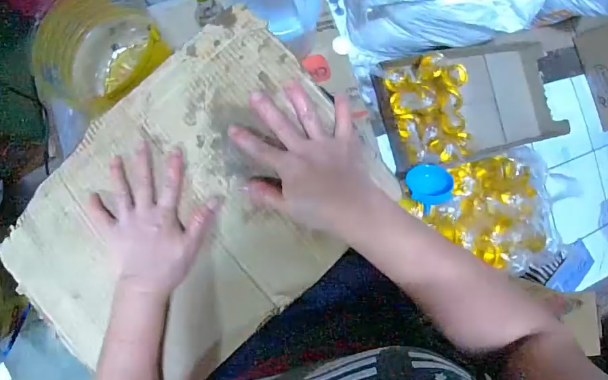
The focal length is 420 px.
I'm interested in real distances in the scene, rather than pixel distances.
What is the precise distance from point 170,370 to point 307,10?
55.6cm

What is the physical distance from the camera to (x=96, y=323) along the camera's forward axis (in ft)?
1.301

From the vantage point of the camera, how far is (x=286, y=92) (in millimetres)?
420

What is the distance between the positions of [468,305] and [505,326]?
3.6 cm

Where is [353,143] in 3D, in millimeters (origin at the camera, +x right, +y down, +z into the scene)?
(48, -46, 410)

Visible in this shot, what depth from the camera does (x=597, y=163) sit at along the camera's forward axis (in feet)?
2.941

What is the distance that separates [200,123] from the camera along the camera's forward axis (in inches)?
17.21

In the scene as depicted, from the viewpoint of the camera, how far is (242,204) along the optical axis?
16.94 inches

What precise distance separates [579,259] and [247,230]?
2.908 ft

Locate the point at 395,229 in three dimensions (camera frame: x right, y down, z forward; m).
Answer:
(0.077, 0.033, 0.345)

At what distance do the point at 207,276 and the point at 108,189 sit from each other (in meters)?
0.143

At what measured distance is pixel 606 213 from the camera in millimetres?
895

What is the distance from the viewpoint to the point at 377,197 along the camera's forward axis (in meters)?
0.369

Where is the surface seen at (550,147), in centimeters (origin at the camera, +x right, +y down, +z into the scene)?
(60.7, -12.1, 90.2)

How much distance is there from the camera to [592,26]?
80.4 centimetres

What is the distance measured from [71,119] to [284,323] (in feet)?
1.964

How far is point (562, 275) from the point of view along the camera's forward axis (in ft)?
2.844
